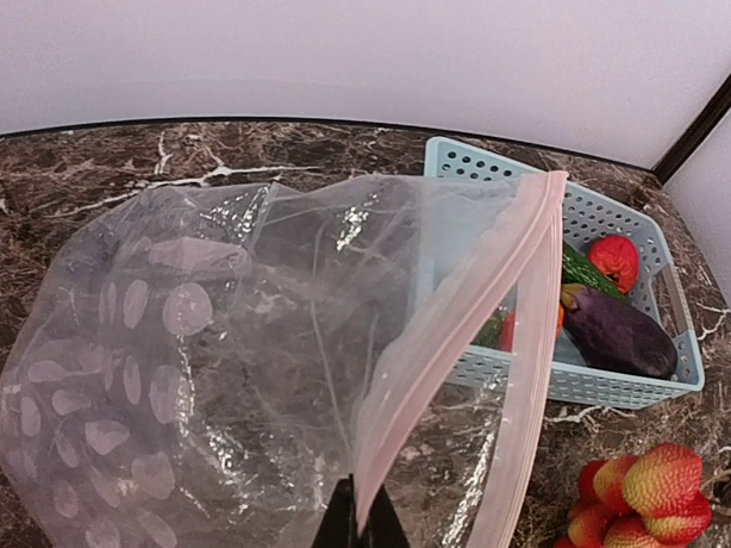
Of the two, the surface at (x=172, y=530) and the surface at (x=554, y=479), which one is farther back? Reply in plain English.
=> Of the pair the surface at (x=172, y=530) and the surface at (x=554, y=479), the one farther out is the surface at (x=554, y=479).
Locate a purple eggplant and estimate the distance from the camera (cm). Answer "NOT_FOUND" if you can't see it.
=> (x=616, y=328), 32 cm
